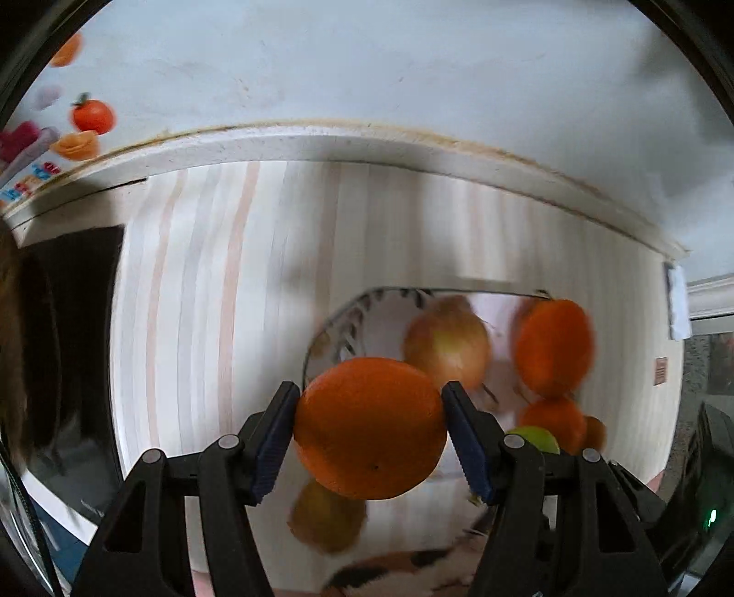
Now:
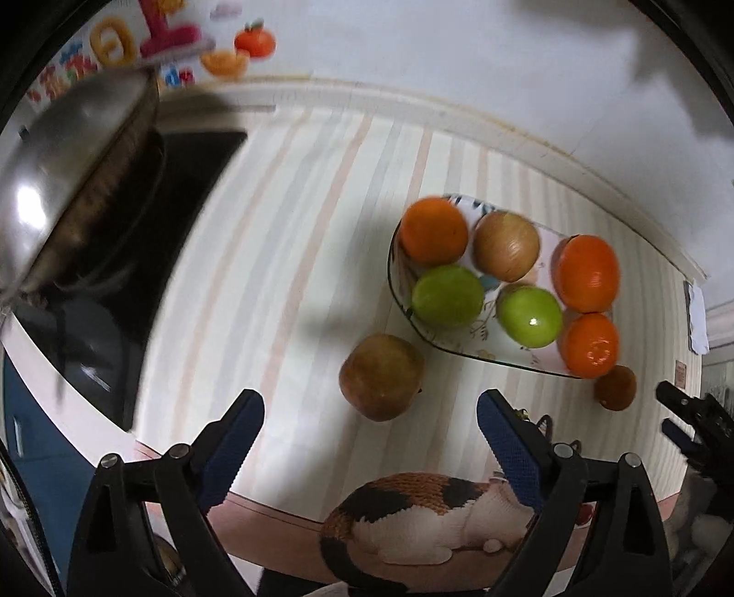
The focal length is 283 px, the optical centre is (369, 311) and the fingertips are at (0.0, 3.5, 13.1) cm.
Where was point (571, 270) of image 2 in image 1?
[532, 346]
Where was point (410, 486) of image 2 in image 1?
[381, 561]
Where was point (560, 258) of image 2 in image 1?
[520, 332]
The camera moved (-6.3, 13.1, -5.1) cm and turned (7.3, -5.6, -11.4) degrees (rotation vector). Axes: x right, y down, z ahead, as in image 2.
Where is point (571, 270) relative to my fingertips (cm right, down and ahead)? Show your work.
Match in image 1: (532, 346)
Lens distortion: too large to triangulate
Depth ≈ 24.1 cm
Right of the camera ≈ 21.3 cm
Down from the camera ≈ -4.3 cm
Offset = (right, down, depth) - fingertips = (21.3, -4.3, 24.1) - (0.0, 3.5, 13.1) = (21.3, -7.8, 11.0) cm
Would the fingertips close on that exact spot? no
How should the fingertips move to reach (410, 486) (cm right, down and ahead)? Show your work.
Match in image 1: (381, 561)
Lens distortion: too large to triangulate
Depth ≈ 23.3 cm
Right of the camera ≈ 3.9 cm
Down from the camera ≈ 16.8 cm
Offset = (right, down, depth) - fingertips = (3.9, 16.8, 23.3) - (0.0, 3.5, 13.1) = (3.9, 13.3, 10.2) cm
Would the fingertips close on that exact spot? no
